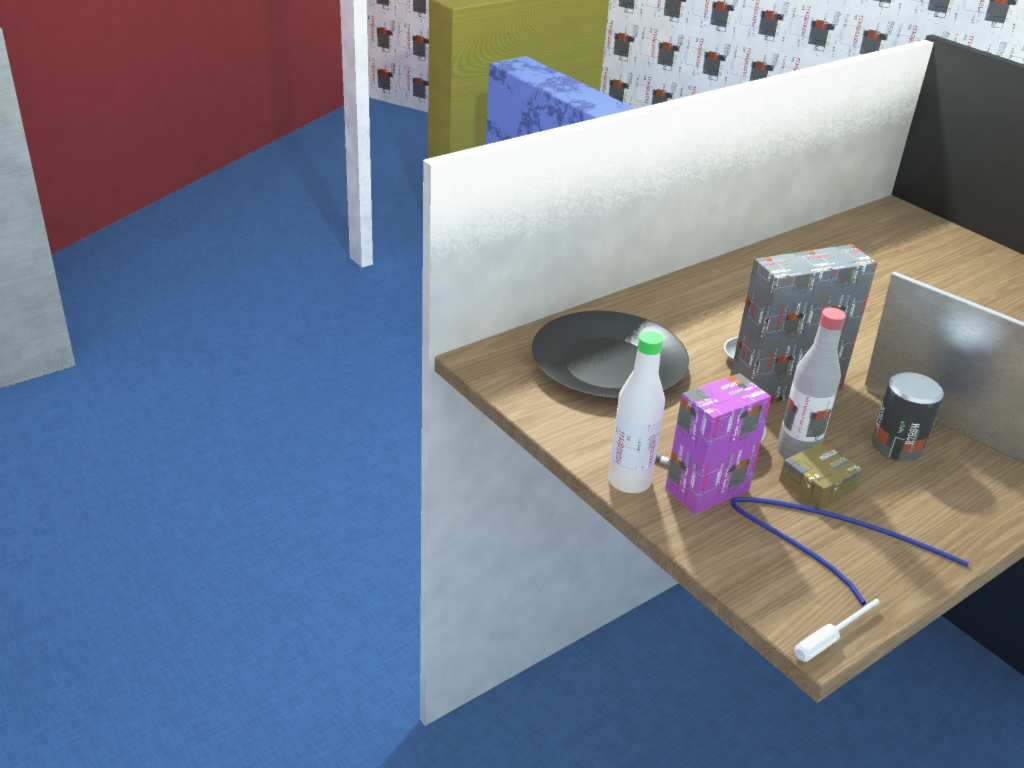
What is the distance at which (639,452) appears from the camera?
4.613 feet

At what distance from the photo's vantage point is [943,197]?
86.43 inches

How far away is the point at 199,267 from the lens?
3708mm

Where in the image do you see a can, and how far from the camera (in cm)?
[906,416], 148.8 cm

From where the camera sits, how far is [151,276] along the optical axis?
3641 mm

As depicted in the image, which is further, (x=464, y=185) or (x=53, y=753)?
(x=53, y=753)

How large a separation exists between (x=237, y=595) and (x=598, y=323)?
1.206 m

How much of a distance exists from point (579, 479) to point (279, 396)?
182.7 centimetres

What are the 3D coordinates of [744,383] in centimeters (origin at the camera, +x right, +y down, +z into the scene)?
(30.2, -0.1, 139.1)

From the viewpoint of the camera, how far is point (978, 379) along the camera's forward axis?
1.528 meters

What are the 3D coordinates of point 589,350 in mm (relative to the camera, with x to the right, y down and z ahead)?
(125, -54, 1723)

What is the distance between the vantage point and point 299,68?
4.642 m

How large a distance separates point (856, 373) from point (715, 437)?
0.478 meters

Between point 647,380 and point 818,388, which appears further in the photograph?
point 818,388

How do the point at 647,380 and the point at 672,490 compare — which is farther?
the point at 672,490

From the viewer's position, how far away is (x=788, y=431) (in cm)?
150.4

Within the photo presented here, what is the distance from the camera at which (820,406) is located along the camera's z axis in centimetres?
146.1

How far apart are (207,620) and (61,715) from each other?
356 mm
